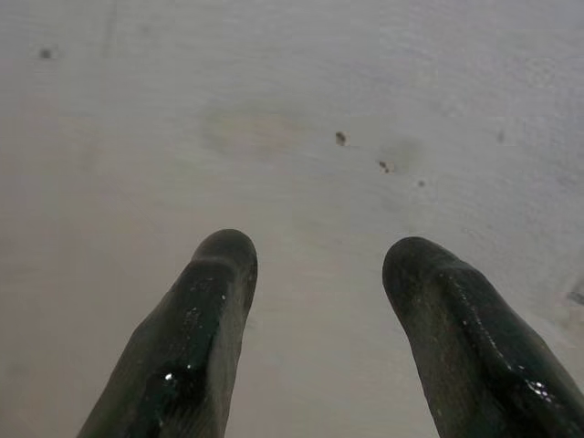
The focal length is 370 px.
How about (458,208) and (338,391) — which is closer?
(458,208)

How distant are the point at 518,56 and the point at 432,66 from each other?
4.4cm

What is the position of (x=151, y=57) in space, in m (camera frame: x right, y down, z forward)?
(-0.105, -0.118, 0.266)

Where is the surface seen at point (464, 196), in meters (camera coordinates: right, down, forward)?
(0.108, -0.015, 0.239)

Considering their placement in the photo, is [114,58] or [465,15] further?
[114,58]

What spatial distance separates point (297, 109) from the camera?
0.251 meters

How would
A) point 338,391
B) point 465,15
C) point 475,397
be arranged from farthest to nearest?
point 338,391 > point 465,15 > point 475,397

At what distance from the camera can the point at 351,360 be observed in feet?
1.009

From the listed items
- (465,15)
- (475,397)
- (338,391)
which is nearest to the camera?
(475,397)

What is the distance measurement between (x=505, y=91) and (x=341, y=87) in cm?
9.5

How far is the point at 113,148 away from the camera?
30.5 cm

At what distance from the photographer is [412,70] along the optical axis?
22.1 cm

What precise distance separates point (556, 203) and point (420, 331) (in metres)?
0.194

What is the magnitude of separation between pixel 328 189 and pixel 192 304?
0.207m

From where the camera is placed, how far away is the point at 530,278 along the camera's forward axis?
9.63 inches

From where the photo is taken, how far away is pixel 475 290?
0.230ft

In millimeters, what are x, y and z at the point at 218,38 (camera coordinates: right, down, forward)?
(-53, -122, 248)

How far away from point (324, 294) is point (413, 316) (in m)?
0.210

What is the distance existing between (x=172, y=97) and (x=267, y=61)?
3.15 inches

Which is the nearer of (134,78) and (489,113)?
(489,113)

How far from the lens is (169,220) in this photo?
31.6cm

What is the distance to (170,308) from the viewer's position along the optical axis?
66 millimetres

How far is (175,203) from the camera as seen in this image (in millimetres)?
308
